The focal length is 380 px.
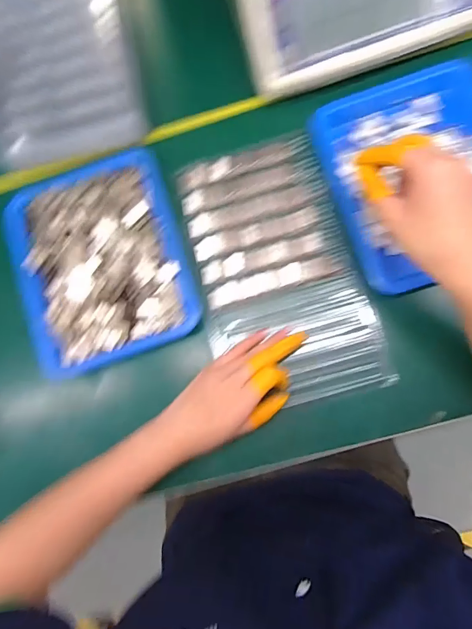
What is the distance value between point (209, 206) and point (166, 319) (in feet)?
0.444

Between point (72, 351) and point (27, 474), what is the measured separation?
0.267 meters

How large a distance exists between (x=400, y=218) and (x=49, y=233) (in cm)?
34.9

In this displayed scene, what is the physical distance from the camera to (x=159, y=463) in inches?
13.74

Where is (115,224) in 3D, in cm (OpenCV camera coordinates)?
(-12.8, -9.5, 40.0)

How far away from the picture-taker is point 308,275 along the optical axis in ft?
1.297

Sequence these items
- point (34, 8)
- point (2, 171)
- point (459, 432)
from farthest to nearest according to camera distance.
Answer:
point (459, 432) > point (34, 8) > point (2, 171)

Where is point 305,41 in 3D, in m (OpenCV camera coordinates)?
(0.072, -0.282, 0.388)

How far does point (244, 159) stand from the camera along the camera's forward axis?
0.422 metres

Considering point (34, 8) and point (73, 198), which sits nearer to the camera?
point (73, 198)

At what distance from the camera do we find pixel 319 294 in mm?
393

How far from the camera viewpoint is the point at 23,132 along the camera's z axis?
1.590ft

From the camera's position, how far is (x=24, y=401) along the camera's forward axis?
537 mm

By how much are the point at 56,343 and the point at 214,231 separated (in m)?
0.210

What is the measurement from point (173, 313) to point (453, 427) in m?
1.132

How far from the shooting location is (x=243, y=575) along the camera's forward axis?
0.313 metres

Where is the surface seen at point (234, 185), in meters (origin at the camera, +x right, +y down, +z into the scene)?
(-0.002, -0.144, 0.421)

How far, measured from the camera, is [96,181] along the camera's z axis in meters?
0.419

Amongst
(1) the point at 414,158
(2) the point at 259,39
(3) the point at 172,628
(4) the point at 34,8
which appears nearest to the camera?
(3) the point at 172,628

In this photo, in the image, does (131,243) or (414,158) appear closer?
(414,158)

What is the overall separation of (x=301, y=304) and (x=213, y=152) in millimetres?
203

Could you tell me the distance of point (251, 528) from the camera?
0.414 m

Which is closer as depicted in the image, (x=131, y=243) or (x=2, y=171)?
(x=131, y=243)
